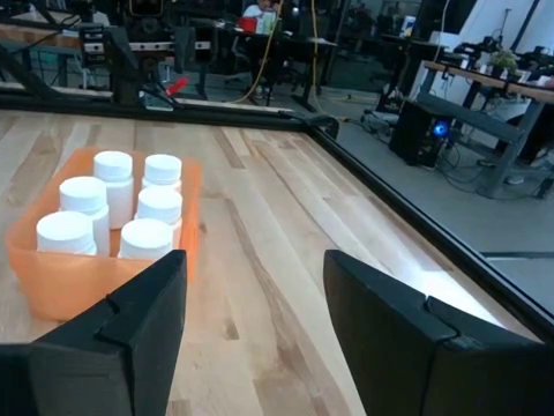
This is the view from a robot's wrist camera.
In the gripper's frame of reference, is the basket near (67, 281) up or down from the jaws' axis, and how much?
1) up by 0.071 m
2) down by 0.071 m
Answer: 2
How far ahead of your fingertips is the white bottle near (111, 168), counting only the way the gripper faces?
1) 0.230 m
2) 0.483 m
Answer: 1
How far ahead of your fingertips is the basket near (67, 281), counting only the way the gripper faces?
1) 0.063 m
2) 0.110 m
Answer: 2
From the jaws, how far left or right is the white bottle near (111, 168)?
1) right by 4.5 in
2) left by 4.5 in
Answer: 2
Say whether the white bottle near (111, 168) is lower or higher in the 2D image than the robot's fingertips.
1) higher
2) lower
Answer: 1
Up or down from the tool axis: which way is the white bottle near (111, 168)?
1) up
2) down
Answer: 2
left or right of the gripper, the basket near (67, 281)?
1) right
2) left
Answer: 2
